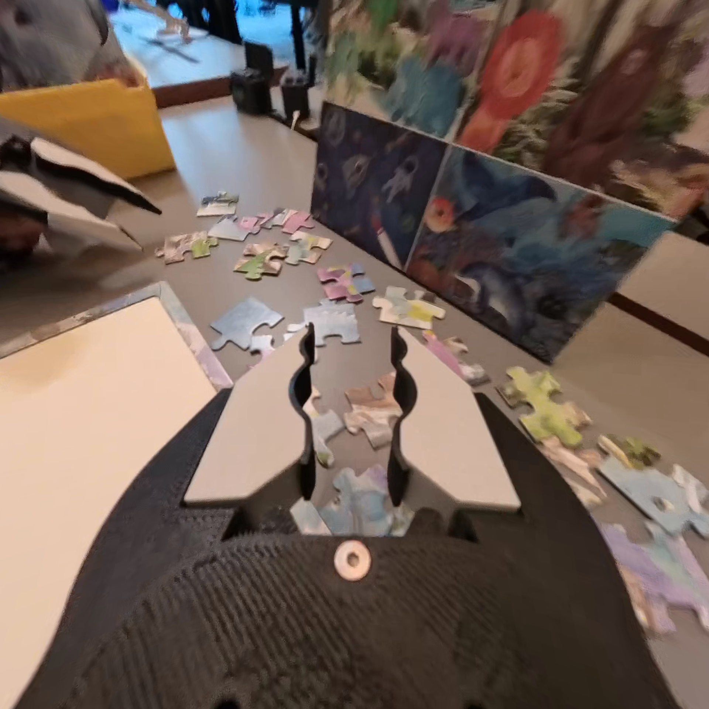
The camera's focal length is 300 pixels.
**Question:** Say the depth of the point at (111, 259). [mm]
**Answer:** 312 millimetres

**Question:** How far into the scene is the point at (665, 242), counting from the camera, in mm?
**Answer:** 335 millimetres

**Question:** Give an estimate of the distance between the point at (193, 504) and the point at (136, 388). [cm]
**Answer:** 20.5 centimetres

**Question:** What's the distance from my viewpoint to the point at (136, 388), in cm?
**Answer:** 22.2 centimetres

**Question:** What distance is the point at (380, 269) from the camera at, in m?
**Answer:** 0.307 metres

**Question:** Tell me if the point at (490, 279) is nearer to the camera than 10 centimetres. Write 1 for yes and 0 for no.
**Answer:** 0

